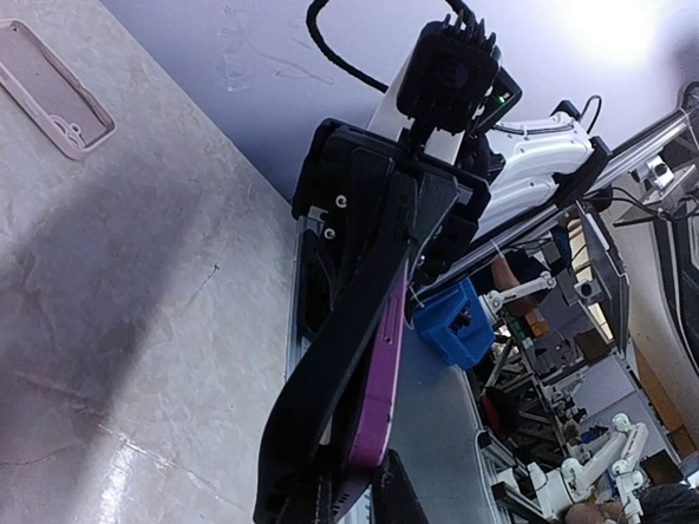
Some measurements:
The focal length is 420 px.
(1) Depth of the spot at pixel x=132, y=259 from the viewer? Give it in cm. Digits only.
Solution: 26.5
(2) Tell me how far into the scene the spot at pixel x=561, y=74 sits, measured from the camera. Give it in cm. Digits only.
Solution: 57.4
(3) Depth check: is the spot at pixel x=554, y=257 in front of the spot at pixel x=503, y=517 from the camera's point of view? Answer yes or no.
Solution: No
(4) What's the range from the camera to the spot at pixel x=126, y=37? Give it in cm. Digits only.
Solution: 41.7
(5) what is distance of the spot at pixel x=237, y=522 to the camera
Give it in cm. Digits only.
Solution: 21.2
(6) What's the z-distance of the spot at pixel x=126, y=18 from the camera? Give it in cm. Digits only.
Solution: 47.3
